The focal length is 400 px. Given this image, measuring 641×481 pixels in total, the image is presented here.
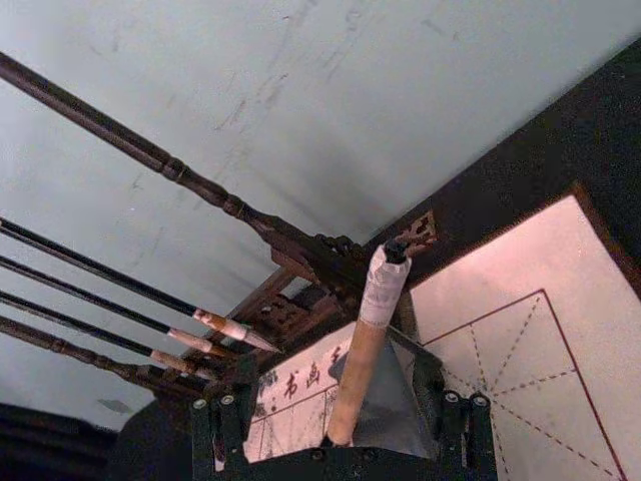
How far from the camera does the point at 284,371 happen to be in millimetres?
420

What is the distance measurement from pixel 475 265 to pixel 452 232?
0.046 metres

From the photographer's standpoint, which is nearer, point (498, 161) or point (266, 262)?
point (498, 161)

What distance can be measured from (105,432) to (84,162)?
2.687ft

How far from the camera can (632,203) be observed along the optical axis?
0.701ft

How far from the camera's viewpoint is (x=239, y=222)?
0.417 metres

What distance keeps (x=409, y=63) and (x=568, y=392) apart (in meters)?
0.234

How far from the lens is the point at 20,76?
19.1 centimetres

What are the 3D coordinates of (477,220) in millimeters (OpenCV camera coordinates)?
(123, -15, 303)

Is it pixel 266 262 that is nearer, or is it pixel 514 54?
pixel 514 54

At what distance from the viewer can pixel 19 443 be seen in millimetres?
826

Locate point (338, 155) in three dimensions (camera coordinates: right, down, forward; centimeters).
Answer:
(1.8, -7.5, 35.0)

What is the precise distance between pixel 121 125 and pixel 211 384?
0.934 feet

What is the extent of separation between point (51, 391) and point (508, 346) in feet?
2.889

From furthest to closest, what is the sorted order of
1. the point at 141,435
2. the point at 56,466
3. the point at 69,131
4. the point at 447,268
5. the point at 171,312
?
the point at 56,466
the point at 141,435
the point at 171,312
the point at 69,131
the point at 447,268

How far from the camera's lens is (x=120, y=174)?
1.236 ft

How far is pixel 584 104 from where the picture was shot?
27.4cm

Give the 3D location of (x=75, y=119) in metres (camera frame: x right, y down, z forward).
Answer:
(-0.127, -0.063, 0.205)

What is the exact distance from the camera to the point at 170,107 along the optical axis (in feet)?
1.060

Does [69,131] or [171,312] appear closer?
[69,131]

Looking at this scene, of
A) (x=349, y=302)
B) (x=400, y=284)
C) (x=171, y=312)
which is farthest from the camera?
(x=171, y=312)

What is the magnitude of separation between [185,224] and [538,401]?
0.353 m

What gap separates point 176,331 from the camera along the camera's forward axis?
326 millimetres
